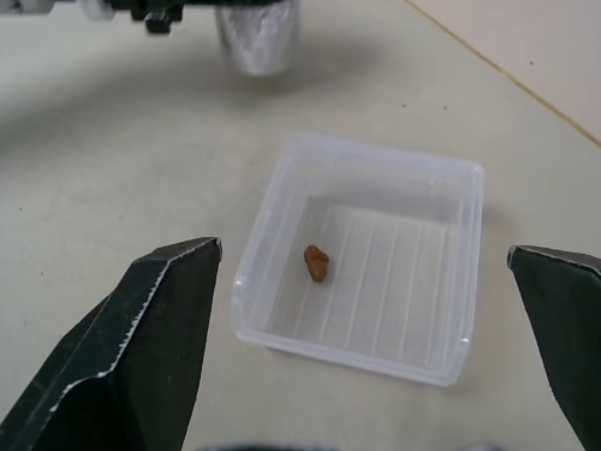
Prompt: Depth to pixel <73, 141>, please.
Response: 30 centimeters

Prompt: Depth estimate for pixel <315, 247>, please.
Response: 25 centimeters

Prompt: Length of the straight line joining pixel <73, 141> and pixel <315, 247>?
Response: 17 centimeters

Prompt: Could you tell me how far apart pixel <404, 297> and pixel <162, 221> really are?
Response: 14 centimeters

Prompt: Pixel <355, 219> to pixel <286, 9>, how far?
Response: 13 centimeters

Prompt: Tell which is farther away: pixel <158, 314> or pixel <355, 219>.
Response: Pixel <355, 219>

